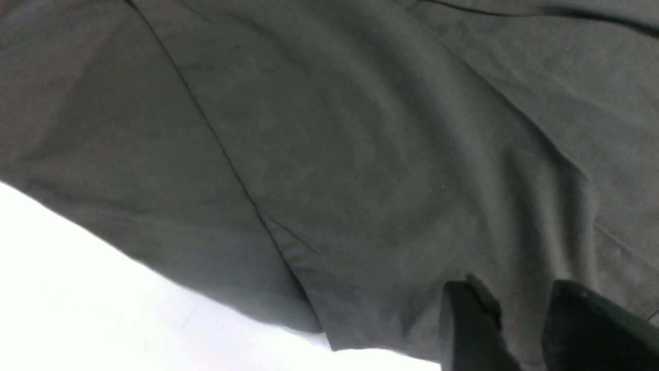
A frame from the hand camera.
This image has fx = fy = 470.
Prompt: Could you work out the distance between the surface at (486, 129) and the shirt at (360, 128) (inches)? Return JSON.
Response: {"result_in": 3.3}

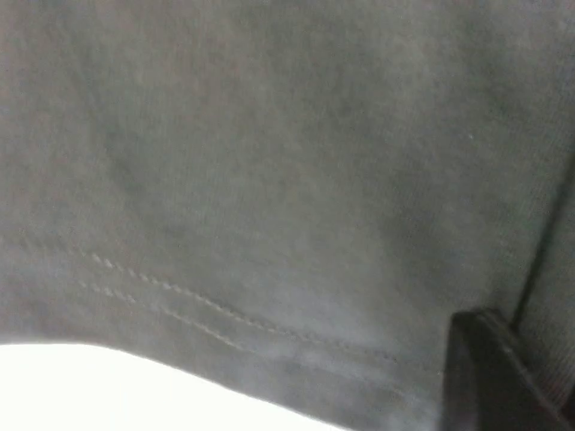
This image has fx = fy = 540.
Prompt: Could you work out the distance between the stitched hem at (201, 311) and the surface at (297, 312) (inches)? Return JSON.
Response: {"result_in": 0.9}

